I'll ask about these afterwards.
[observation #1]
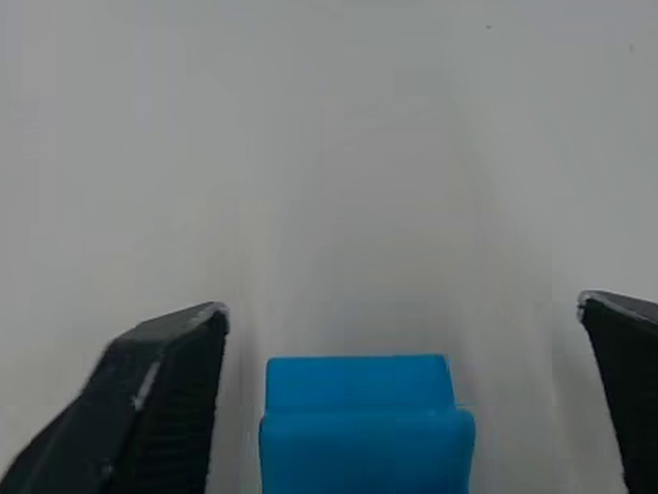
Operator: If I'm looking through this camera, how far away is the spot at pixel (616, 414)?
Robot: 0.089 metres
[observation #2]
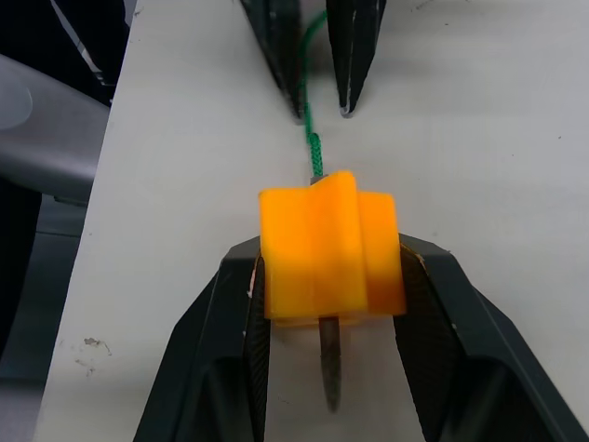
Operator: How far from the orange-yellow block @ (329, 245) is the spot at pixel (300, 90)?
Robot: 0.059 metres
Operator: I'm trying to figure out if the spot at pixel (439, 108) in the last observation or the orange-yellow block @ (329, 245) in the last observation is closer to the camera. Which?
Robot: The orange-yellow block @ (329, 245) in the last observation
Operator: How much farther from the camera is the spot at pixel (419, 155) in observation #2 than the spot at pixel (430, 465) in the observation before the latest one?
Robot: 0.028 metres
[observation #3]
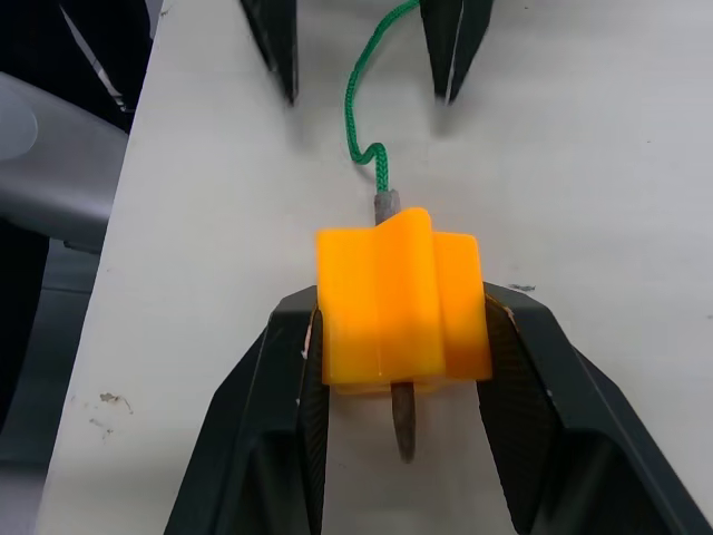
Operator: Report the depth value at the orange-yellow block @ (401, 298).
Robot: 0.078 metres
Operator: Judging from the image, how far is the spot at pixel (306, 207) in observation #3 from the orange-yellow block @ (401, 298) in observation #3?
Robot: 0.048 metres
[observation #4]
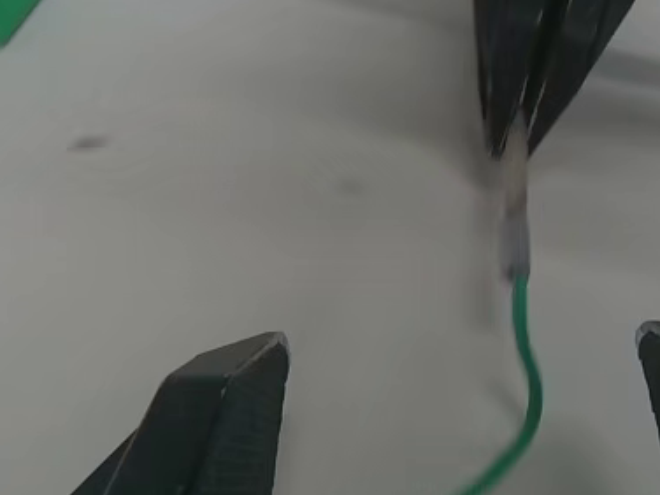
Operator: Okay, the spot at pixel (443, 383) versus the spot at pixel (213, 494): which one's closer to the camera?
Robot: The spot at pixel (213, 494)
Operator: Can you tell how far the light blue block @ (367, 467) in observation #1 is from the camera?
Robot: 0.087 metres
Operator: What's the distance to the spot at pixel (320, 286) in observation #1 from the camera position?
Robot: 0.140 metres
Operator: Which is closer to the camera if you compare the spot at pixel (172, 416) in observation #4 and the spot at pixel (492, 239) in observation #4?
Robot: The spot at pixel (172, 416) in observation #4
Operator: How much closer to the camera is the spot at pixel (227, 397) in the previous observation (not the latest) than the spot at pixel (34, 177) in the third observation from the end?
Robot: 0.182 metres
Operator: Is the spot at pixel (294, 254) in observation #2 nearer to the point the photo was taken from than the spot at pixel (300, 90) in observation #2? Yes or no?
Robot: Yes
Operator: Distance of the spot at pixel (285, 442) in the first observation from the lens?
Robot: 0.086 metres
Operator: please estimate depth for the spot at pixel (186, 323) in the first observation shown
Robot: 0.082 metres
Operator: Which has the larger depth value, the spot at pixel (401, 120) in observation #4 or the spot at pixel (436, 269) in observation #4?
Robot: The spot at pixel (401, 120) in observation #4
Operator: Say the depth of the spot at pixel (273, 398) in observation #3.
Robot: 0.062 metres
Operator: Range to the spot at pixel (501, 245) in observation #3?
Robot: 0.112 metres
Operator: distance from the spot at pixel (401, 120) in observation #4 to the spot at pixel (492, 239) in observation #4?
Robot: 0.042 metres
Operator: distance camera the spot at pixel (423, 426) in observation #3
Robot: 0.089 metres
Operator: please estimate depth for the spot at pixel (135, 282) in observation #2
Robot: 0.100 metres
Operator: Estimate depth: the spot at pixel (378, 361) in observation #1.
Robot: 0.099 metres
